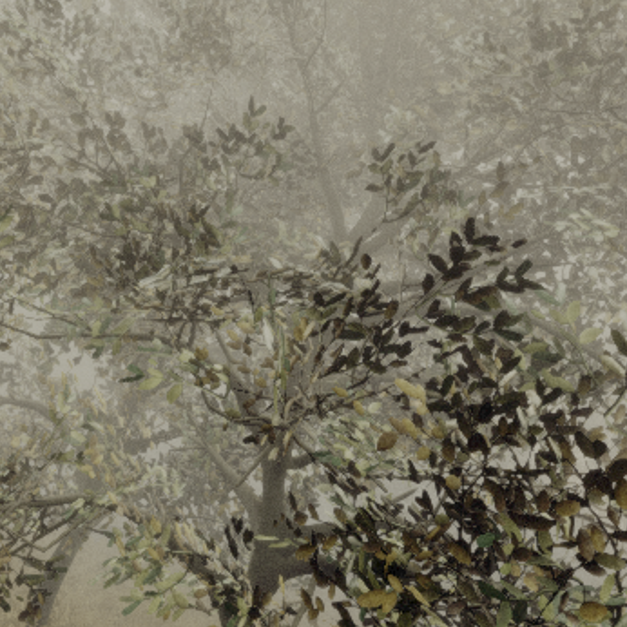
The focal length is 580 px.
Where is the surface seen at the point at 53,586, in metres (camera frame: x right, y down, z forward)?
(-4.81, 4.88, 11.14)

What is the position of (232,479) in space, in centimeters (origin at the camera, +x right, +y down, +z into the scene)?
(-120, 230, 872)

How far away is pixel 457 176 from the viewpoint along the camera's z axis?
838 centimetres

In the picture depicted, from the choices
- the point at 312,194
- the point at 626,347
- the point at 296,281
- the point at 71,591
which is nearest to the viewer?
the point at 626,347

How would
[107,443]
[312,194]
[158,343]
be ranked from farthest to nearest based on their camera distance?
1. [107,443]
2. [312,194]
3. [158,343]

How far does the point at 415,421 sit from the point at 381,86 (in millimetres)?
6708

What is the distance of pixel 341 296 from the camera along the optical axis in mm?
3622

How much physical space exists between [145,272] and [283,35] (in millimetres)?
7542

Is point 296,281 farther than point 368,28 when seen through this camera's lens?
No

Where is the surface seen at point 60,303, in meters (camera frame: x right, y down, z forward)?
(-4.35, -0.20, 9.67)

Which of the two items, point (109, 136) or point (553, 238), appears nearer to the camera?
point (109, 136)

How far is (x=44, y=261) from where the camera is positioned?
269 inches

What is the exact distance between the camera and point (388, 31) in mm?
9615

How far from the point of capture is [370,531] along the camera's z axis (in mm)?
3541

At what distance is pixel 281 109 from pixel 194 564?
775cm

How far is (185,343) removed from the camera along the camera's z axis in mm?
6913

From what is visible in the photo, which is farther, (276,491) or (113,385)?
(113,385)

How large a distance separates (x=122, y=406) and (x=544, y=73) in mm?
9609

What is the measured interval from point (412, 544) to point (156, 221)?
3213 mm

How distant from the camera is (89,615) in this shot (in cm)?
1391

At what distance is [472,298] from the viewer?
146 inches

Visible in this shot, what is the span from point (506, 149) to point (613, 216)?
1427 millimetres

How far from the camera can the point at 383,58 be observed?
9.46 metres
